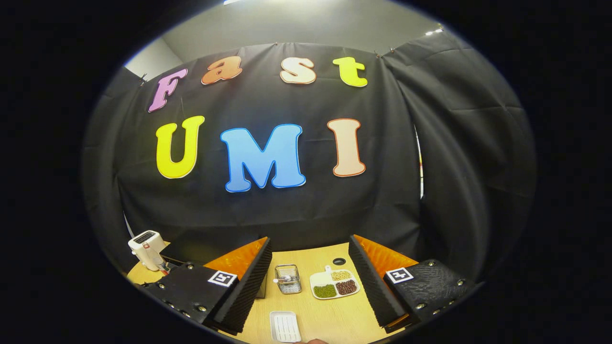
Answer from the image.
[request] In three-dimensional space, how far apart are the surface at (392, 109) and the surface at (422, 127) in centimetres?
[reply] Approximately 21 centimeters
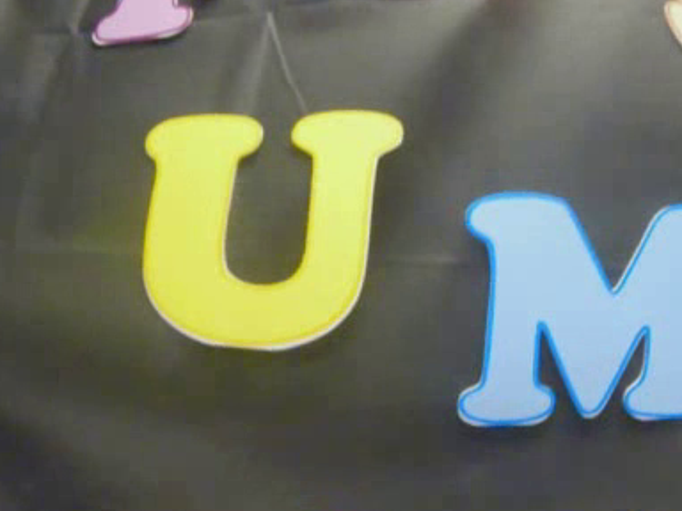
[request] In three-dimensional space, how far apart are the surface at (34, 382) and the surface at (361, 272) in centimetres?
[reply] Approximately 52 centimeters
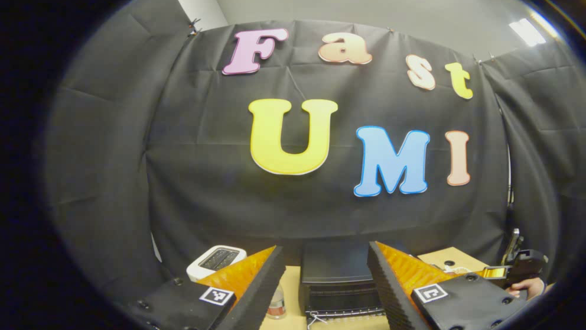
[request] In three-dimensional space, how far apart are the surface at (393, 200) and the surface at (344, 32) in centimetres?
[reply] Approximately 95 centimeters
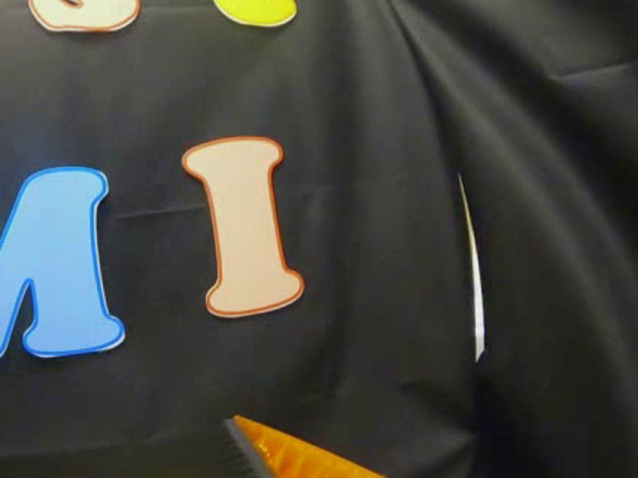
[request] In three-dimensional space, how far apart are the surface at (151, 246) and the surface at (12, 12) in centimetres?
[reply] Approximately 49 centimeters
